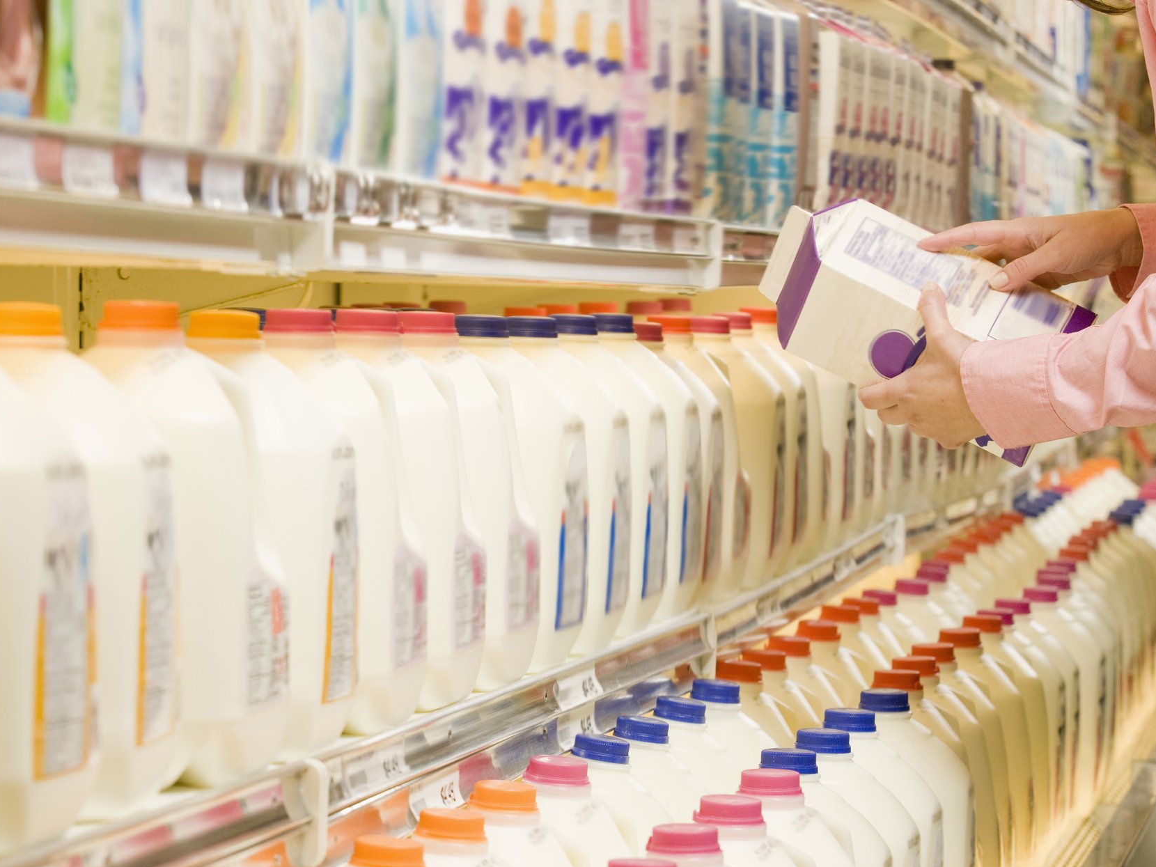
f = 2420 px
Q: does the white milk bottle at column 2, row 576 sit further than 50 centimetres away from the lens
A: yep
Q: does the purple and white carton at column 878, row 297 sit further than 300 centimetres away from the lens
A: nope
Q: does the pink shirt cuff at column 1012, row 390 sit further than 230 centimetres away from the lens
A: nope
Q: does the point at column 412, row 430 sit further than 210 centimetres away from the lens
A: nope
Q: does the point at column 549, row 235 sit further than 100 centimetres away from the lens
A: yep
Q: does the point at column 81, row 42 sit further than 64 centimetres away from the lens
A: yep
